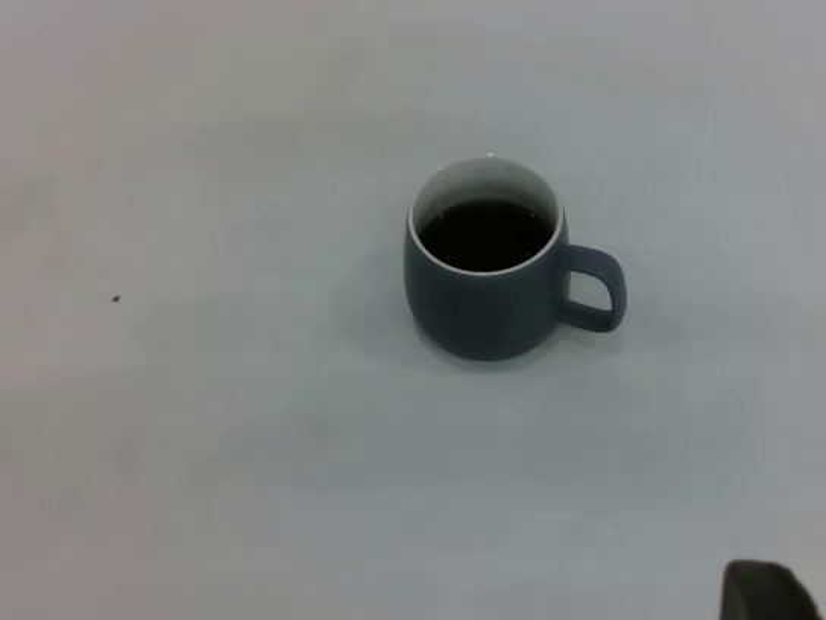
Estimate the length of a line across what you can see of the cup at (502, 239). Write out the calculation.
Real span ≈ 11.2 cm
Edges: (480, 157), (531, 347)
Apparent span = sqrt((531 - 480)^2 + (347 - 157)^2) = 197 px
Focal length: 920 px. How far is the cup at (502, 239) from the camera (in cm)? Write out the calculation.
Distance = focal length * real span / apparent span = 920 * 11.2 / 197 = 52.3 cm
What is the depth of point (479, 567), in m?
0.479
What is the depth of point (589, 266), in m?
0.495
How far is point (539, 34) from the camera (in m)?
0.675
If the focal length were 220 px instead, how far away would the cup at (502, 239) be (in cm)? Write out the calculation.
Distance = focal length * real span / apparent span = 220 * 11.2 / 197 = 12.5 cm
